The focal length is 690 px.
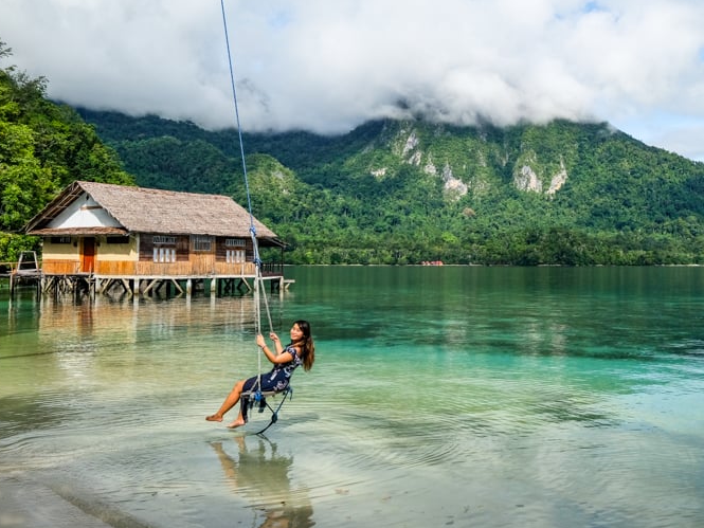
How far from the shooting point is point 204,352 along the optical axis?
18.0 m

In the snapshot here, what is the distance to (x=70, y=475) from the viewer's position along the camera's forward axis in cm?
761

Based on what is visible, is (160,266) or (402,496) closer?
(402,496)

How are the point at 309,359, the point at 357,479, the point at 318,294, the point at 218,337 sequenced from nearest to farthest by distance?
the point at 357,479
the point at 309,359
the point at 218,337
the point at 318,294

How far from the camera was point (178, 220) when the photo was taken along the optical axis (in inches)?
1548

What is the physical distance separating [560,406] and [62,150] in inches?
1952

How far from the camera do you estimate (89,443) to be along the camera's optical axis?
29.4ft

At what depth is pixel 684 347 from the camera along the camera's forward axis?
19952mm

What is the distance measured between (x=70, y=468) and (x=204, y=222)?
33.7 meters

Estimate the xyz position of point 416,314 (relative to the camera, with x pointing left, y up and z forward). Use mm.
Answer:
(-2931, -2294, 30964)

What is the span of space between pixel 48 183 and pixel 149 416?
3831 cm

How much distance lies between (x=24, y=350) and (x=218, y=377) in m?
6.58

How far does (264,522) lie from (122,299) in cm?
3337

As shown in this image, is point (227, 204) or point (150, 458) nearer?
point (150, 458)

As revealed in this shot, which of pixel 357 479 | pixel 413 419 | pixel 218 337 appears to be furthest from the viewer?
pixel 218 337

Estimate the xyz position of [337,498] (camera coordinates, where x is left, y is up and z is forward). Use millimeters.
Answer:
(141, -2332, 6899)

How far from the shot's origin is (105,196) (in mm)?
37077

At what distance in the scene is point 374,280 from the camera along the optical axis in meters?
67.4

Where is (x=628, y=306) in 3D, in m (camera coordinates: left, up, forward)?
(-14.89, -2.29, 36.24)

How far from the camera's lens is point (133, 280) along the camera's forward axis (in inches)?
1485

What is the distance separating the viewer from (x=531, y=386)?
13695 mm

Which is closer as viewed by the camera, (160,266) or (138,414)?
(138,414)

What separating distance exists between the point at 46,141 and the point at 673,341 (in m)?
45.0
